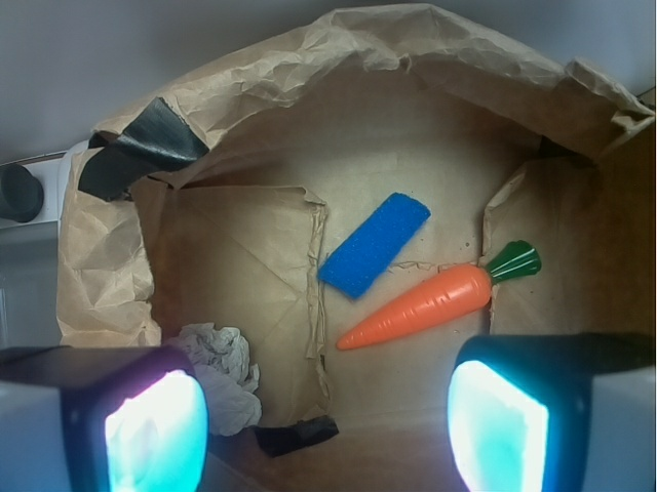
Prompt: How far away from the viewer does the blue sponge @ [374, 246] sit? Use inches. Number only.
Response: 7.6

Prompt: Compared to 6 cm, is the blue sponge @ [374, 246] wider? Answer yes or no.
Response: no

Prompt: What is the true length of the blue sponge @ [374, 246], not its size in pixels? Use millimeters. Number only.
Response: 70

